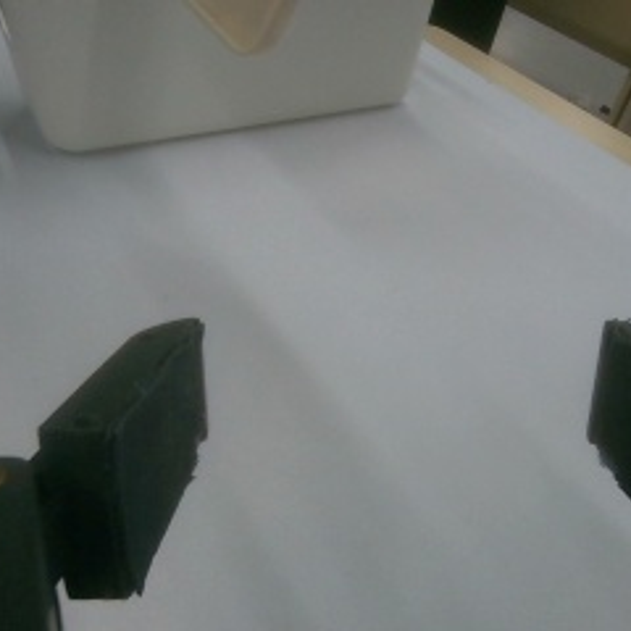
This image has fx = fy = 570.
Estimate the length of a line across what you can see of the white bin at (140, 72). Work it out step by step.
Real size ≈ 25.6 cm
Opposite edges: (19, 74), (408, 74)
Size in pixels = 408 - 19 = 389 px
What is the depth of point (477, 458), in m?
0.227
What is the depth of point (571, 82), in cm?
225.2
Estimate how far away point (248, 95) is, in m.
0.369
